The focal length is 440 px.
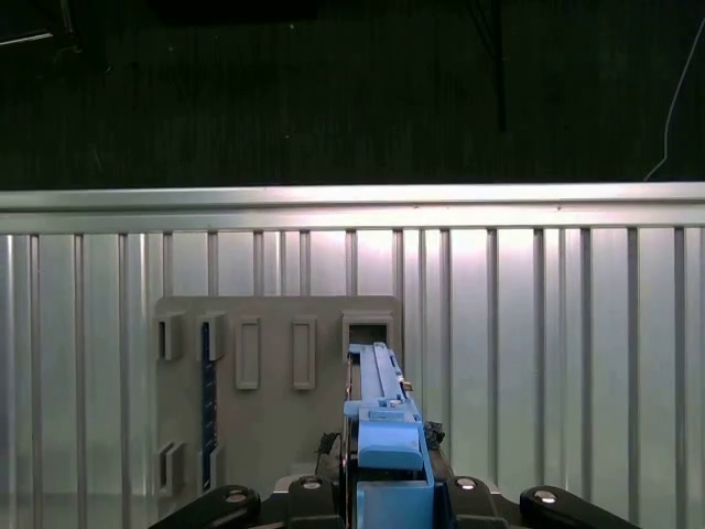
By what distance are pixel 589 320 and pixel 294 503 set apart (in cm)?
34.2

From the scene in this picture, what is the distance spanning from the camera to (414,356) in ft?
1.21

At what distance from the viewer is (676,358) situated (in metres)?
0.36

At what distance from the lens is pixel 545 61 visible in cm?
116.4

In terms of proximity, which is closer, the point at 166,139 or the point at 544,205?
the point at 544,205

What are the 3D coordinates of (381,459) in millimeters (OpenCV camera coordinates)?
(8, 52, 118)

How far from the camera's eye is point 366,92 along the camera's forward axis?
3.857 feet

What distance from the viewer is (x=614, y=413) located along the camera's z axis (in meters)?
0.37

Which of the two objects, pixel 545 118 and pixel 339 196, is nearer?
pixel 339 196

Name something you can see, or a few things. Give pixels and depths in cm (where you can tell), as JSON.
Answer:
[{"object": "grey holder", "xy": [269, 431], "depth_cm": 36.3}, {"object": "disk", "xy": [378, 397]}]

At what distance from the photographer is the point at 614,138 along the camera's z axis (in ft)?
3.82

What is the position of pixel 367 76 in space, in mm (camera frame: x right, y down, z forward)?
(39, -522, 1175)

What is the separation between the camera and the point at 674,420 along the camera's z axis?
0.37m

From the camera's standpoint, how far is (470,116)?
1.17m

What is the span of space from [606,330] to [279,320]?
0.905 feet

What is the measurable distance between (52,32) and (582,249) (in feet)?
4.38

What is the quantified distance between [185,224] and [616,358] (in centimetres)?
38.3
